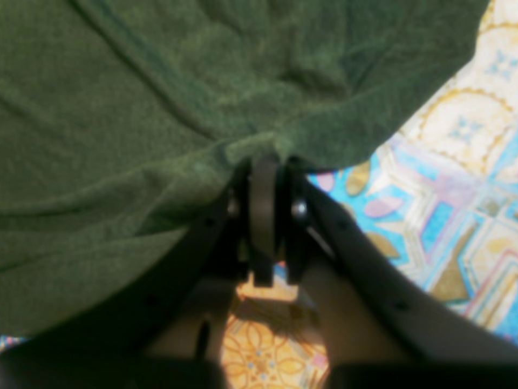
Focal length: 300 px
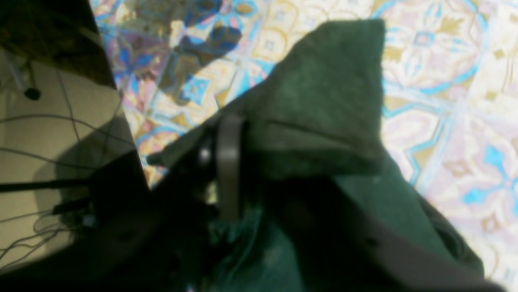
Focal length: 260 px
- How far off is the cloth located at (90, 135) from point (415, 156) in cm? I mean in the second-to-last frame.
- approx 15.4 cm
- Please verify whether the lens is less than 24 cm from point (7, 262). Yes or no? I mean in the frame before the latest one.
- Yes
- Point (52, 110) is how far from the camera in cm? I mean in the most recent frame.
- 138.7 cm.
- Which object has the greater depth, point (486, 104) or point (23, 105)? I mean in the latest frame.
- Point (23, 105) sits farther back.
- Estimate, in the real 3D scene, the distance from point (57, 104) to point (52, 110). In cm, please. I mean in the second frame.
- Best guess: 5.6 cm.
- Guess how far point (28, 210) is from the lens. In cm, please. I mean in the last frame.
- Its depth is about 126.5 cm.
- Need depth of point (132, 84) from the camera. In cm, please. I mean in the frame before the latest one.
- Around 14.6 cm.
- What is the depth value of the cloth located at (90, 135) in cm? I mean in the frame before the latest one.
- It's roughly 15.1 cm from the lens.
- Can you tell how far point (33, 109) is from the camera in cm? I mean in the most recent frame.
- 143.3 cm or so.
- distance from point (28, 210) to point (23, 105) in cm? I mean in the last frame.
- It comes to 65.0 cm.
